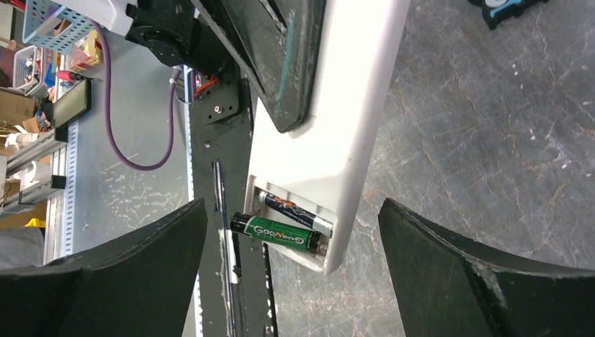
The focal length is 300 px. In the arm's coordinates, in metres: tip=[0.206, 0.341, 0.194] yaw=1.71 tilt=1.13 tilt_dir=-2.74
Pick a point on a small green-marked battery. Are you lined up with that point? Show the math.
Small green-marked battery: at (273, 232)
Spot straight below the gripper: (292, 203)
Error right in the image ~ -0.003 m
Error up in the image ~ -0.013 m
Image right, in the arm's axes = (cos(yaw), sin(yaw)) = (cos(1.71), sin(1.71)) = (-0.139, 0.990)
Image up, in the arm's axes = (-sin(yaw), cos(yaw)) = (-0.990, -0.139)
Move = error right * image right + error up * image up = -0.003 * (-0.139, 0.990) + (-0.013) * (-0.990, -0.139) = (0.013, -0.001) m
Goal = tip + move = (0.206, 0.341) + (0.013, -0.001) = (0.219, 0.340) m
Length of the move = sqrt(0.013**2 + (-0.001)**2) = 0.013 m
Lined up (within 0.02 m)? 0.013 < 0.02, so yes
